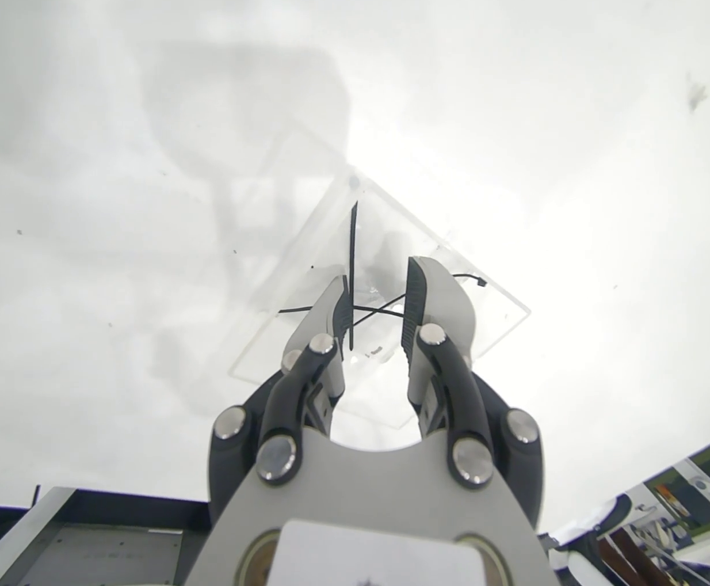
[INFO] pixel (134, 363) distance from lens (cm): 14.9
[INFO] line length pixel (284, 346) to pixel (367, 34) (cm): 14.7
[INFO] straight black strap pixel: (352, 251)
